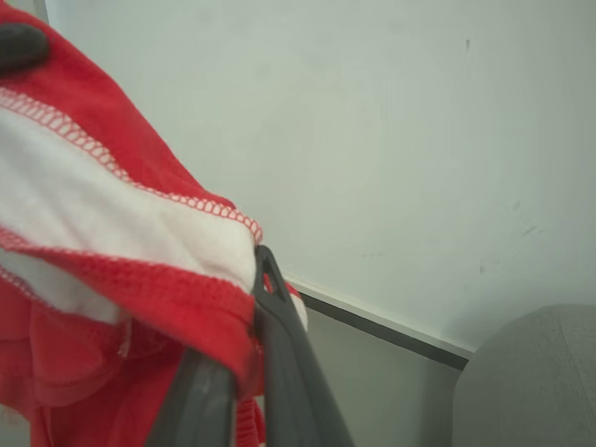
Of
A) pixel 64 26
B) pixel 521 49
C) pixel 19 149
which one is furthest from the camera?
pixel 64 26

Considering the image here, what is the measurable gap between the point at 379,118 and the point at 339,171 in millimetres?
113

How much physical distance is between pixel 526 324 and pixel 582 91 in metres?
0.312

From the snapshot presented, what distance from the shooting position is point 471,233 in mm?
544

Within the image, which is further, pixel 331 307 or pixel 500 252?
pixel 331 307

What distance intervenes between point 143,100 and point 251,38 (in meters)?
0.322

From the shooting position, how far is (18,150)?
8.2 centimetres

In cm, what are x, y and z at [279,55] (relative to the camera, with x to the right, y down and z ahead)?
(-3.3, -29.6, 54.8)

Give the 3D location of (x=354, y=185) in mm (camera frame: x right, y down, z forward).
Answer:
(105, -71, 589)

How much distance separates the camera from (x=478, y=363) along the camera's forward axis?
18.23 inches

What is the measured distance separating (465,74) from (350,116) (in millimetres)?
172

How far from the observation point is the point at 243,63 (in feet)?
1.893

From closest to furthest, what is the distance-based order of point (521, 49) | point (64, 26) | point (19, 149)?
point (19, 149) → point (521, 49) → point (64, 26)

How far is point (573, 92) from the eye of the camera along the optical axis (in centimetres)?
42.6

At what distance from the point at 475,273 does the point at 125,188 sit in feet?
2.014

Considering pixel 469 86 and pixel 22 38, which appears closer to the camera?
pixel 22 38

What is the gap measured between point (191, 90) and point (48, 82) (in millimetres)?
609

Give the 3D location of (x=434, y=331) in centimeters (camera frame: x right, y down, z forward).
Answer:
(28.8, 23.0, 64.7)

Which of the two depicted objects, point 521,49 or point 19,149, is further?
point 521,49

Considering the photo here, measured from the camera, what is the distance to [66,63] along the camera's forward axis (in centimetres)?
10.6

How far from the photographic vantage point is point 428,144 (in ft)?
1.693

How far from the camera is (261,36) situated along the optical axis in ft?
1.791

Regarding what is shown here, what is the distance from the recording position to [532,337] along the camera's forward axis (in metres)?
0.386
